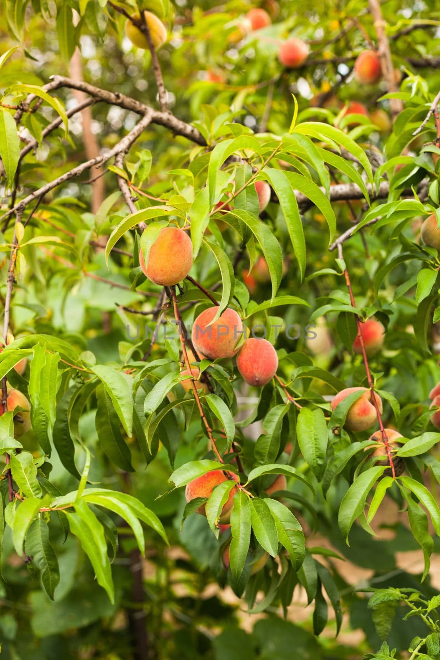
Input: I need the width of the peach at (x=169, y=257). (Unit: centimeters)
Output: 6.2
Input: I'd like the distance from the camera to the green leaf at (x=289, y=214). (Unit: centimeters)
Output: 80.3
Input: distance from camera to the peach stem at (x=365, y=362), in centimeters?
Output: 94.6
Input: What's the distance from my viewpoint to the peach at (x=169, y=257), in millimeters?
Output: 836
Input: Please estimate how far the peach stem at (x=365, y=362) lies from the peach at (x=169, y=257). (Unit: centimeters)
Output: 27.1
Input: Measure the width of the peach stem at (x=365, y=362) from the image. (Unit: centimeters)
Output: 0.5
